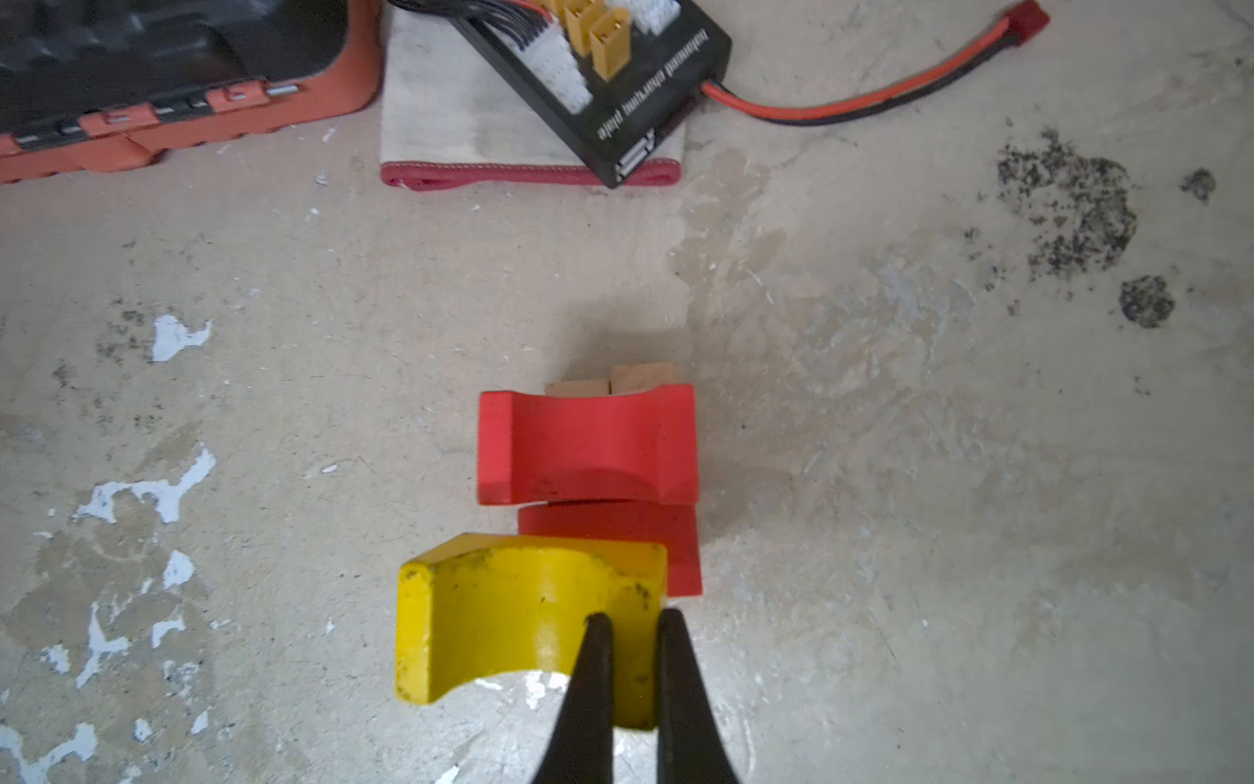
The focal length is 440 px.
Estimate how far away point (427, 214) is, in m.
0.199
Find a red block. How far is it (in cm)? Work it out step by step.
Position in the image: (559, 447)
Edge pixels: (478, 445), (695, 444)
Size in pixels = √((695 − 478)² + (445 − 444)²) = 217 px
Physical size ≈ 5.9 cm
Depth = focal length × physical size / size in pixels = 440 × 5.9 / 217 = 12.0 cm
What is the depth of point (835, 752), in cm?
15.5
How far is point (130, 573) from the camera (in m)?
0.192
